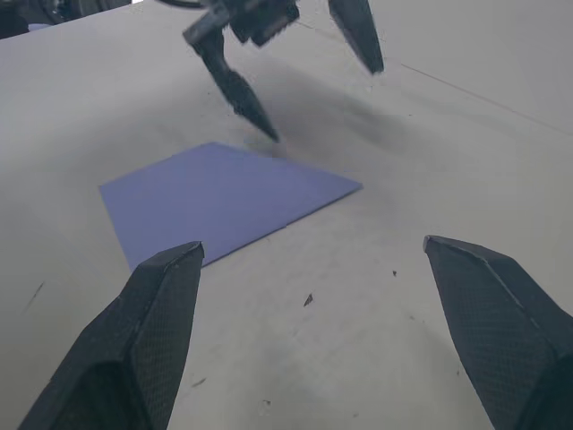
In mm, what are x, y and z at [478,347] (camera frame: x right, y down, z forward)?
(42, 30, 76)

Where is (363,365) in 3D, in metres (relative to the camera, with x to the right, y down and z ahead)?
(0.032, 0.065, 0.148)

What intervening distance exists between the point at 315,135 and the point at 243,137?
0.06 m

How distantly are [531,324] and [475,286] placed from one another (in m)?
0.02

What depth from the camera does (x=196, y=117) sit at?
296 millimetres

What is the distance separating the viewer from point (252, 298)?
17.5 centimetres

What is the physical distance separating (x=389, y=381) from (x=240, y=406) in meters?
0.06

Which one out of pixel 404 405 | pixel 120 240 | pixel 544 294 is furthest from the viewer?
pixel 120 240

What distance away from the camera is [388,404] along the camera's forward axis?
13.7 centimetres

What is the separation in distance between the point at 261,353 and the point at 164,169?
0.15 meters

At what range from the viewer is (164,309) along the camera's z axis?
7.1cm

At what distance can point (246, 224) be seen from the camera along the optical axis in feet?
0.68

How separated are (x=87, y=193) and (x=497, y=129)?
0.962 feet

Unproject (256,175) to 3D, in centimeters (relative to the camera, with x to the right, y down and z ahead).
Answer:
(-2.1, -2.5, 23.7)

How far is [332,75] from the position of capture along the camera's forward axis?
1.056 feet

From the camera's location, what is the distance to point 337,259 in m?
0.19

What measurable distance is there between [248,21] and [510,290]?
21.2 centimetres

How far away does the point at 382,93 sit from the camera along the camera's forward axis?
0.967 feet

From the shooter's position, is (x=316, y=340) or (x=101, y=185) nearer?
(x=316, y=340)

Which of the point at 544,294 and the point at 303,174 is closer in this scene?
the point at 544,294

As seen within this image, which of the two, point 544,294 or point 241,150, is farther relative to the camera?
point 241,150

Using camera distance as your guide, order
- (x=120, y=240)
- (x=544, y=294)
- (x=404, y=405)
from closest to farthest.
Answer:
(x=544, y=294), (x=404, y=405), (x=120, y=240)

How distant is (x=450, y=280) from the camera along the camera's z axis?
89 mm
